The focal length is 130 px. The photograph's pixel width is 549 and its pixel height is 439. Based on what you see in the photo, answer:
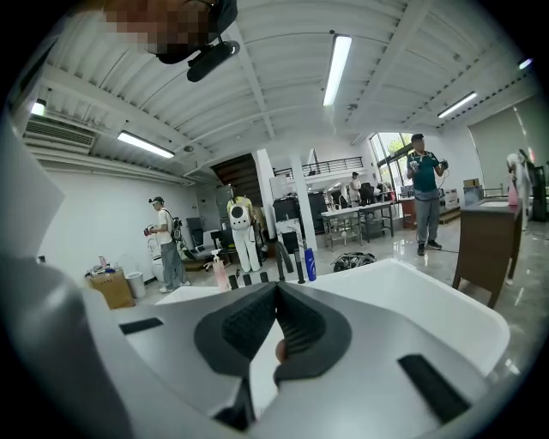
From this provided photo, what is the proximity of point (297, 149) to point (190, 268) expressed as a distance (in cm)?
392.3

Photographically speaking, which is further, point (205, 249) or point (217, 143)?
point (205, 249)

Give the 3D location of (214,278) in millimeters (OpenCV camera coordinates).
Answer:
(-1281, 1185, 2315)

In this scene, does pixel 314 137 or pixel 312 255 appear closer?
pixel 312 255

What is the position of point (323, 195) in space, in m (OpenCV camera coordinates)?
(1.140, -0.602, 3.088)

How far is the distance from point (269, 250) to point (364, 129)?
3901 mm

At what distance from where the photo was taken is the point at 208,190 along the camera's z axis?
4452 mm

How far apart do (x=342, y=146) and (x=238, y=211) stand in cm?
577.3

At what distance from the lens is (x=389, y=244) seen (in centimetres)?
208.6

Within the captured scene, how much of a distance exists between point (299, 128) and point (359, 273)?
3.279m

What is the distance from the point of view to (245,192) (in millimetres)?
4103

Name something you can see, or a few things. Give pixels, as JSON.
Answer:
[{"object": "tub", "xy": [412, 297]}]

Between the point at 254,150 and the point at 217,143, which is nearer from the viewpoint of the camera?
the point at 217,143

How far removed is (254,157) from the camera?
3.364 metres

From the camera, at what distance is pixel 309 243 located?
9.337 ft

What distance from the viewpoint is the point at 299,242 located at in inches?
95.64

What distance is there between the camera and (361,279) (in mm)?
615

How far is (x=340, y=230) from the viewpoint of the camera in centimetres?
305.7
